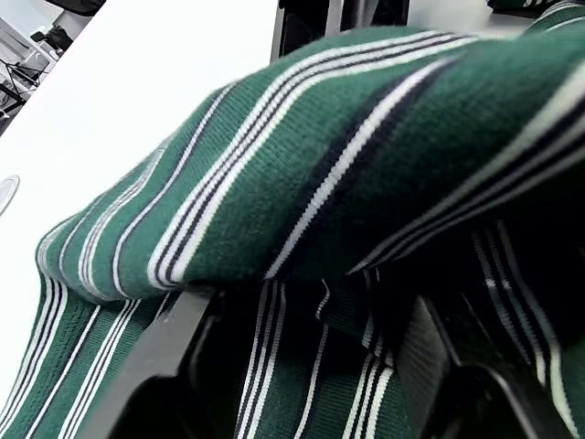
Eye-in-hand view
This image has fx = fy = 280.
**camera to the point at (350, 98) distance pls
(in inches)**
2.1

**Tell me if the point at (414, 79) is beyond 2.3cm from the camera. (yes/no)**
Yes

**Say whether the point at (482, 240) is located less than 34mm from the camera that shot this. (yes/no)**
No

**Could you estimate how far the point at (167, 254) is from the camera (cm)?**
6.7

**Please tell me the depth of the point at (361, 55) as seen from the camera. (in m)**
0.061

